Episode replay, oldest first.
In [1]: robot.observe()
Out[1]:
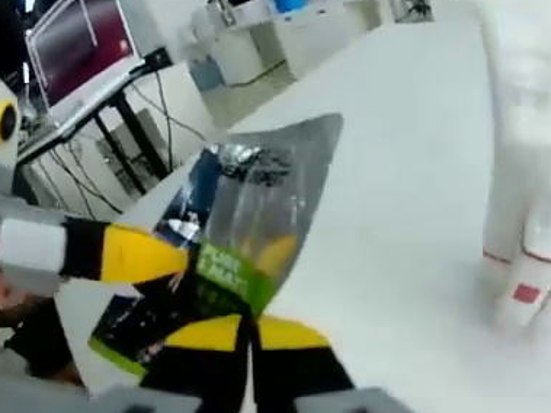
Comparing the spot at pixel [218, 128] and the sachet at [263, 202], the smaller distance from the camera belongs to the sachet at [263, 202].
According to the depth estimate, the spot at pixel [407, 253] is 230 mm from the camera.
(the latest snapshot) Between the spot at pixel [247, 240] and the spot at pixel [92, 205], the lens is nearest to the spot at pixel [247, 240].
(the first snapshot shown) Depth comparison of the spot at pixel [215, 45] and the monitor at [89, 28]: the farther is the spot at pixel [215, 45].
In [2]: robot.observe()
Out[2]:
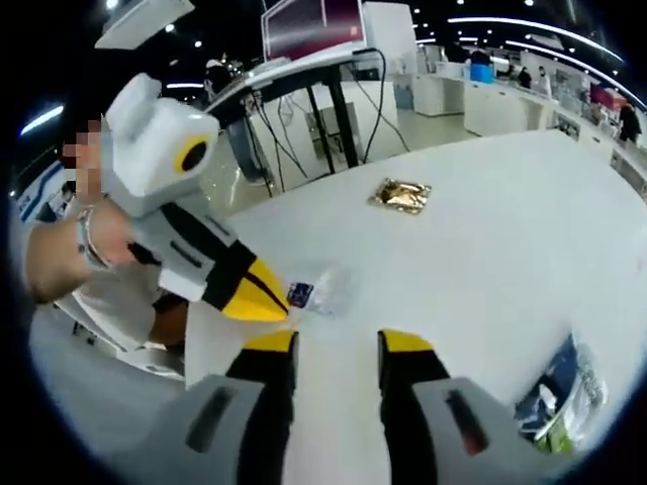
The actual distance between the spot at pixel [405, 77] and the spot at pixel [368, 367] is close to 4209 mm.
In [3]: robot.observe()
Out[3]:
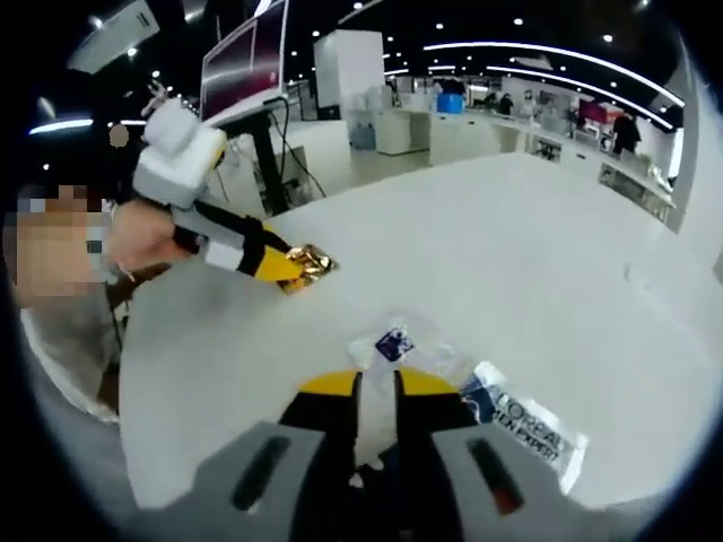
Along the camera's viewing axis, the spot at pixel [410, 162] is 3047 mm out.
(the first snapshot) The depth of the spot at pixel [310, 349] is 84 mm.
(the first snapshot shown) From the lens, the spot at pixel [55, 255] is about 100 mm away.
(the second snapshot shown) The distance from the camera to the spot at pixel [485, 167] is 255 mm.
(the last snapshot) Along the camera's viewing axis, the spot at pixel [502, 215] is 304 mm out.
